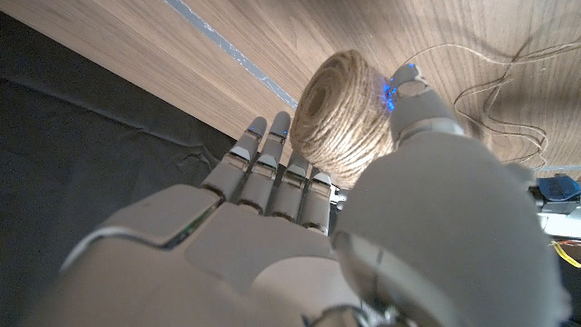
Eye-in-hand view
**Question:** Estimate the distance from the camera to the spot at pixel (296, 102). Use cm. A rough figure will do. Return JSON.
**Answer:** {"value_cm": 35}

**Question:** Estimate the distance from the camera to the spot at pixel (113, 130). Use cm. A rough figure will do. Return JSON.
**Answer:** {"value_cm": 38}

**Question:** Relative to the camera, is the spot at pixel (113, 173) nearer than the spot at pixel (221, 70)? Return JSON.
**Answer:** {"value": false}

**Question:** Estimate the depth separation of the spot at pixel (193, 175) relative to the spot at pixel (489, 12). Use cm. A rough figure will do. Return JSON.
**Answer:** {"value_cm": 29}

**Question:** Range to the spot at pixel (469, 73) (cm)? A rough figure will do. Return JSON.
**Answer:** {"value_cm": 23}

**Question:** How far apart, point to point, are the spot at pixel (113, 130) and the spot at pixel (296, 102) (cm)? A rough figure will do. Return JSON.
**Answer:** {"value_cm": 35}

